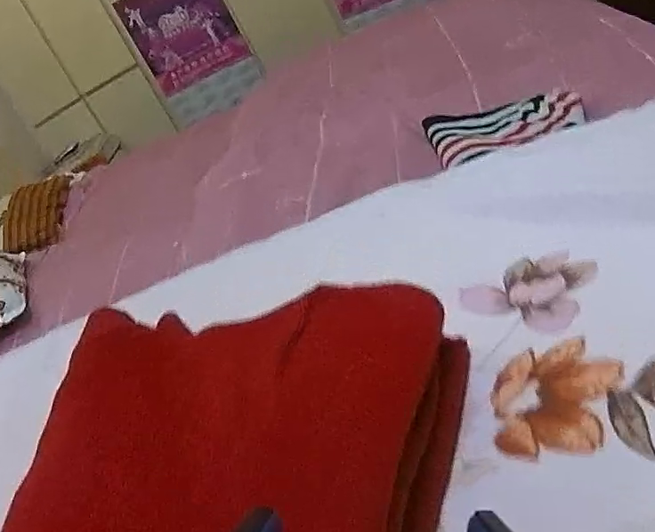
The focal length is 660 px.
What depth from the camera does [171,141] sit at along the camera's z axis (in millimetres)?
2016

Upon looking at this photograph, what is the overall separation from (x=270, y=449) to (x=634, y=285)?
0.16m

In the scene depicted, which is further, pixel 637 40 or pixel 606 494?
pixel 637 40

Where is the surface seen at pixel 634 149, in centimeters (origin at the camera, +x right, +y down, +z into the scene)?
(16.3, -6.8, 33.0)

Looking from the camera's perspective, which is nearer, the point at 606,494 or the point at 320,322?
the point at 606,494

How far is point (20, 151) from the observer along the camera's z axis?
8.048 ft

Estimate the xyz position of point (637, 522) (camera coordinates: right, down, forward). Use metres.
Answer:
(0.094, 0.076, 0.176)

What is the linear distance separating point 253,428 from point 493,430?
87 millimetres

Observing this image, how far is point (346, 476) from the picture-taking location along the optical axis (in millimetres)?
185

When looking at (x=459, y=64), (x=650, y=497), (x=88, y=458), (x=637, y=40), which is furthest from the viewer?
(x=459, y=64)

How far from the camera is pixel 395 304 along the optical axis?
264mm

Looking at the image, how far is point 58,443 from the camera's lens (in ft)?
0.84

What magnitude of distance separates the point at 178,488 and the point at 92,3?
2513 mm

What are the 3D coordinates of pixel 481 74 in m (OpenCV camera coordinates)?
(0.272, -0.356, 1.161)

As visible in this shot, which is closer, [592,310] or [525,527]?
[525,527]

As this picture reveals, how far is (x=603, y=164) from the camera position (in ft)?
1.08

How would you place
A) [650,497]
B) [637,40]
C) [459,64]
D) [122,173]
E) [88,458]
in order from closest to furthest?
[650,497]
[88,458]
[637,40]
[459,64]
[122,173]

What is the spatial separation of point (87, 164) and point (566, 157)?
2341mm

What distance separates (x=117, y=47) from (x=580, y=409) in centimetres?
254.2

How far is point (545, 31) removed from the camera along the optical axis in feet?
4.07

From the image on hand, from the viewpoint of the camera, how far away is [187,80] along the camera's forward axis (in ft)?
8.19

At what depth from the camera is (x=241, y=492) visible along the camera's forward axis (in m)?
0.20

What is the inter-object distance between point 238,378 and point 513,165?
0.21m
